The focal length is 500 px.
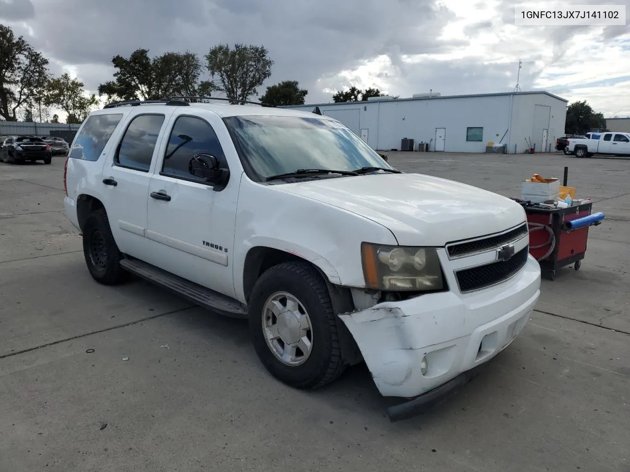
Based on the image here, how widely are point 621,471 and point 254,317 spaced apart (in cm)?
228

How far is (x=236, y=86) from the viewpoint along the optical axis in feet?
202

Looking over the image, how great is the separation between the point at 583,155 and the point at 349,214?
3791cm

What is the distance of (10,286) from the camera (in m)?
5.52

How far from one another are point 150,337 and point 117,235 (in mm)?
1328

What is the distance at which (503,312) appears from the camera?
303 cm

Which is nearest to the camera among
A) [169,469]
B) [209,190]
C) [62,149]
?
[169,469]

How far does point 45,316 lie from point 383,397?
3.23 metres

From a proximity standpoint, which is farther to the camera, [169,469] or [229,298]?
[229,298]

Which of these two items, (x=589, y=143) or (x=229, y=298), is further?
(x=589, y=143)

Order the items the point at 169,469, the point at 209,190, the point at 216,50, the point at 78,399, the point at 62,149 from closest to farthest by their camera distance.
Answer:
the point at 169,469, the point at 78,399, the point at 209,190, the point at 62,149, the point at 216,50

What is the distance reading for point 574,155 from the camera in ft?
120

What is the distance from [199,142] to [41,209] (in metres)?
8.57

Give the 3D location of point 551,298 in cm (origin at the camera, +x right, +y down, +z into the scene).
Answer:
(248, 66, 527)

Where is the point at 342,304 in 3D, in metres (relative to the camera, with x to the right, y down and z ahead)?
(0.16, 0.40, 2.97)

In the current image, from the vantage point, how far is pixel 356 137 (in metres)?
4.81

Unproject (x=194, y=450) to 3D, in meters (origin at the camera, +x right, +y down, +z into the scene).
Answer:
(-0.65, 1.16, 2.73)

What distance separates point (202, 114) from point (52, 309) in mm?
2442

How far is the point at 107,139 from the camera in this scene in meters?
5.27

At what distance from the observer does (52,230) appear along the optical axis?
28.5ft

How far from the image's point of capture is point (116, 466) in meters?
2.60

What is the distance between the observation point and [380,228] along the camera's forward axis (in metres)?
2.76

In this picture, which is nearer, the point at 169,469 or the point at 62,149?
the point at 169,469
